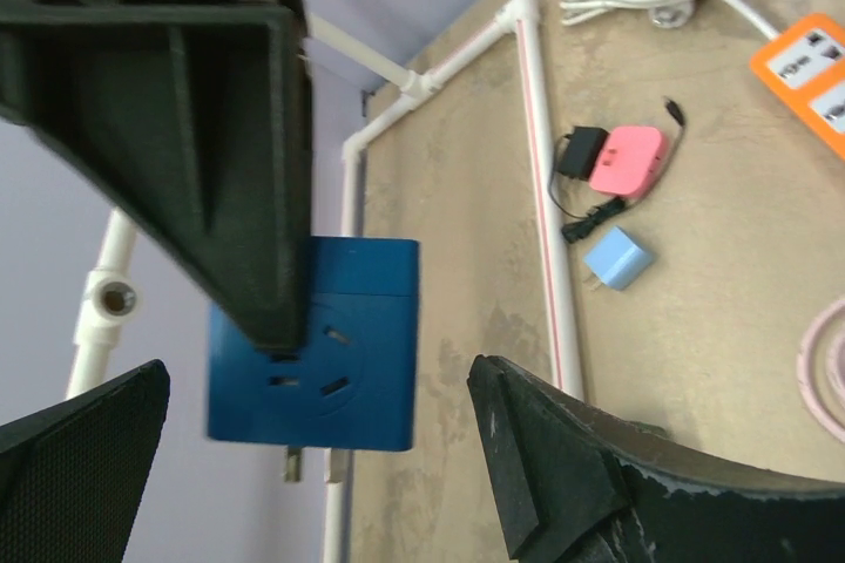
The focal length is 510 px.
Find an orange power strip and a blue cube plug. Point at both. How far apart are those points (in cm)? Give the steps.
Orange power strip: pixel (798, 63), depth ≈ 35.8 cm
Blue cube plug: pixel (328, 395), depth ≈ 13.4 cm
Difference in the image plane ≈ 37.5 cm
Depth difference = 35.8 − 13.4 = 22.4 cm
Total distance = √(difference in the image plane² + depth difference²) = √(37.5² + 22.4²) = 43.7 cm
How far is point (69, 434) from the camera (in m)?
0.092
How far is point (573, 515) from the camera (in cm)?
8.6
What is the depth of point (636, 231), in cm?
45.8
